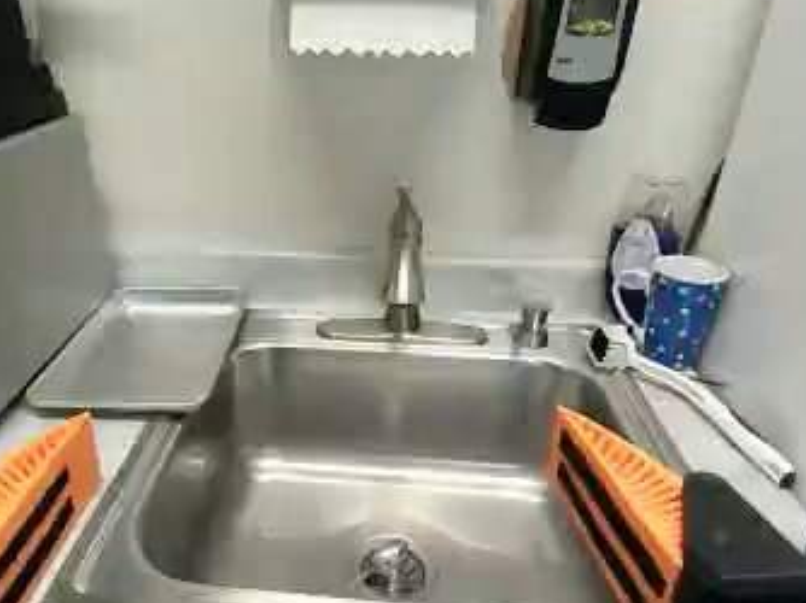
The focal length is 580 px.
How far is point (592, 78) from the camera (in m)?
0.708
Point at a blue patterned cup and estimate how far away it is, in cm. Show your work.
Location: (686, 283)
Opposite edges: (660, 363), (696, 256)
Span in the image = √((696 - 660)² + (363 - 256)²) = 113 px
Real span ≈ 15.1 cm
Distance = focal length · real span / span in the image = 580 · 15.1 / 113 = 77.5 cm
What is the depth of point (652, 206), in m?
0.810
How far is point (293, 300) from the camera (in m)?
0.970
